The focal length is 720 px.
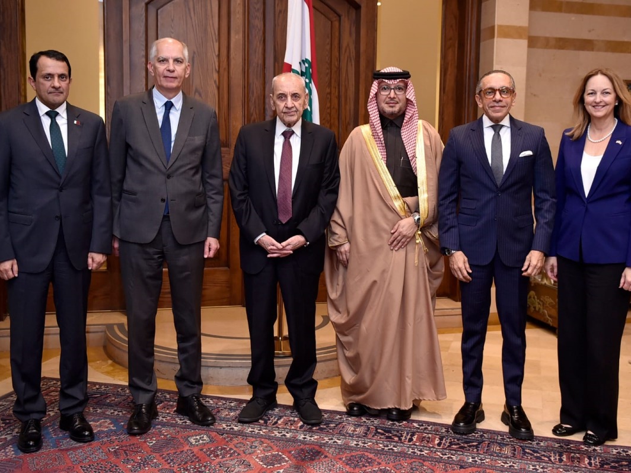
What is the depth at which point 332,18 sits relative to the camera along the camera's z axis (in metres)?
5.82

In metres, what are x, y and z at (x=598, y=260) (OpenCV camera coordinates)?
(1.36, 0.12, 3.46)

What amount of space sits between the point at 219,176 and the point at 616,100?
202 cm

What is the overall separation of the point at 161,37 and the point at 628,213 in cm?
368

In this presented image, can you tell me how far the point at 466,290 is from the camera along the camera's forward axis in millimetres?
3669

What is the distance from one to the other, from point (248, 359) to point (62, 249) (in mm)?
1408

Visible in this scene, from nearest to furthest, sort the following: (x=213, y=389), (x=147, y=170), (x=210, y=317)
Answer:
(x=147, y=170) < (x=213, y=389) < (x=210, y=317)

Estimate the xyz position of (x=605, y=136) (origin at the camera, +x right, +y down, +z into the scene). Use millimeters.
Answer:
(1418, -492, 3515)

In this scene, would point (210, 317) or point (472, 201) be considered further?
point (210, 317)

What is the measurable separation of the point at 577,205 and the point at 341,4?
3.08 metres

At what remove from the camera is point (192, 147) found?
12.0 ft

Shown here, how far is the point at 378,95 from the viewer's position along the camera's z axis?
3.79 m

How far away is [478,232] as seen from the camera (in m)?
3.58

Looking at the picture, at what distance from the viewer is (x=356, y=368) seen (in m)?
3.92

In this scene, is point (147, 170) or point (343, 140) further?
point (343, 140)

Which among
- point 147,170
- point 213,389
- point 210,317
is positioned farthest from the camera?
point 210,317

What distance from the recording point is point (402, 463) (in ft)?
10.8

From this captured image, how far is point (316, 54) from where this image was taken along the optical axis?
19.0 feet

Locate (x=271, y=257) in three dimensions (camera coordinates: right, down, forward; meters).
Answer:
(-0.23, 0.11, 3.72)

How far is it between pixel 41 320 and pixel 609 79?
300cm

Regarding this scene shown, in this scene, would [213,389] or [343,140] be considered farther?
[343,140]

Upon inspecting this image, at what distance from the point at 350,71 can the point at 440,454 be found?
137 inches

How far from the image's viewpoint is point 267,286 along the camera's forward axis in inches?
148
